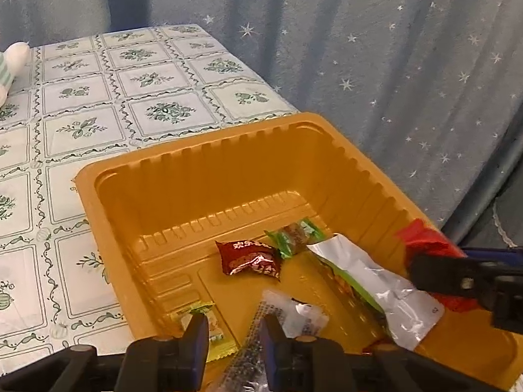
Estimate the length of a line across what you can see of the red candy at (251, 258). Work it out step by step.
Real span ~ 4.3 cm
Edge pixels: (220, 256), (279, 260)
Span in the image = sqrt((279 - 220)**2 + (260 - 256)**2) = 59 px
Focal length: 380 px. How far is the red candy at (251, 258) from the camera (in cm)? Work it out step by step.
Distance = focal length * real span / span in the image = 380 * 4.3 / 59 = 27.7 cm
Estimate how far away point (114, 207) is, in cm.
25.8
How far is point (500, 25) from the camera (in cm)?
69.3
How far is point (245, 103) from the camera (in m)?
0.427
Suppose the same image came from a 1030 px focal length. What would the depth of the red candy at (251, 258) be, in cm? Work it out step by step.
Distance = focal length * real span / span in the image = 1030 * 4.3 / 59 = 75.1 cm
